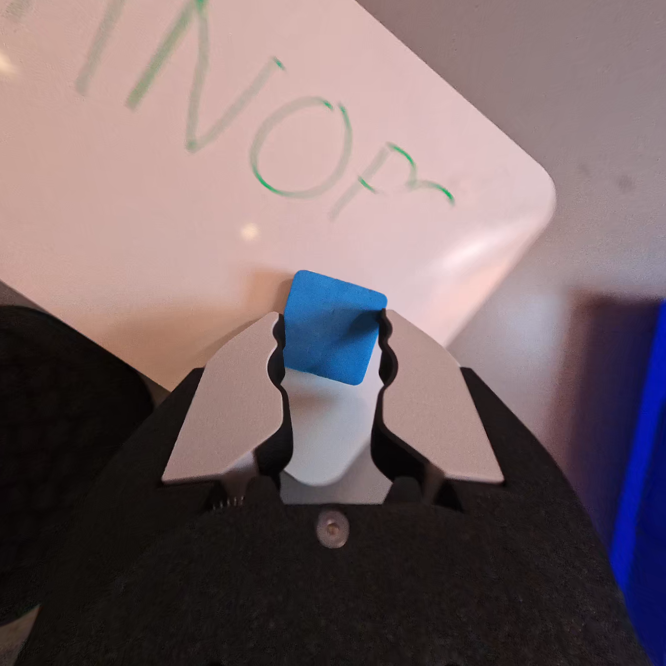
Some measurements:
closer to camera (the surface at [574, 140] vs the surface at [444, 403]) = the surface at [444, 403]
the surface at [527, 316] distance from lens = 6.6 inches
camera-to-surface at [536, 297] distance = 6.6 inches
